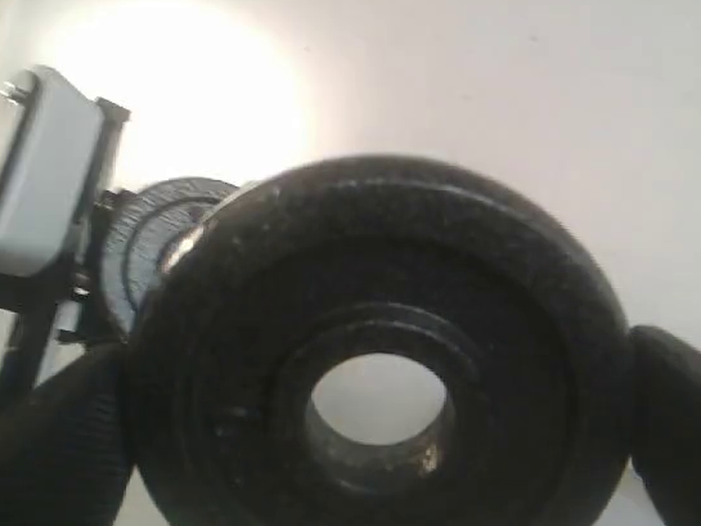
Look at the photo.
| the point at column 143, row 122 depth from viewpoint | 0.620 m |
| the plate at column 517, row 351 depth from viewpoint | 0.094 m |
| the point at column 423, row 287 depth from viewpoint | 0.092 m |
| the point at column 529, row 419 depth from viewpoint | 0.096 m |
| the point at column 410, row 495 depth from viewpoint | 0.077 m |
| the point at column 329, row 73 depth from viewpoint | 0.433 m |
